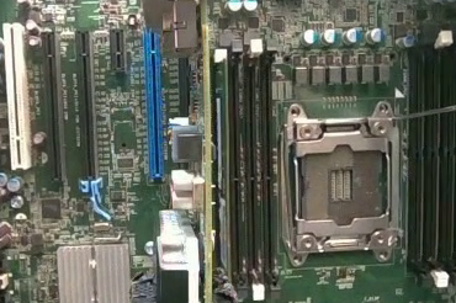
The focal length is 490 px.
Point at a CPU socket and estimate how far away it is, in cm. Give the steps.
Pixel: (340, 161)
Opposite edges: (338, 118), (342, 250)
Apparent span = √((342 − 338)² + (250 − 118)²) = 132 px
Physical span ≈ 8.3 cm
Depth = focal length × physical span ÷ apparent span = 490 × 8.3 ÷ 132 = 30.8 cm
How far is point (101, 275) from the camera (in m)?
0.30
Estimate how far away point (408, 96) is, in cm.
30.3
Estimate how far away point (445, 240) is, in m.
0.31
